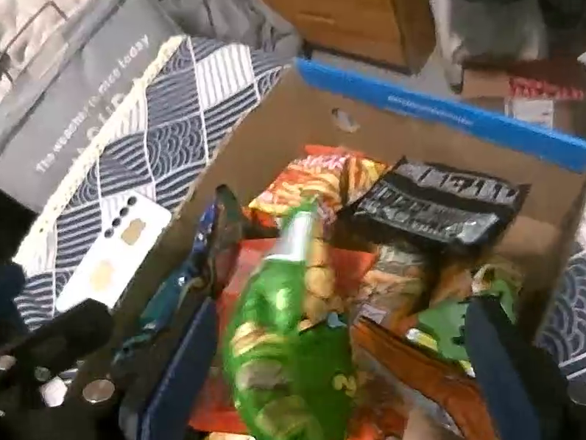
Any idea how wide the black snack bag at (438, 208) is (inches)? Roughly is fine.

4

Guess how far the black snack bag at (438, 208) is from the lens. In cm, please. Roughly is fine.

28

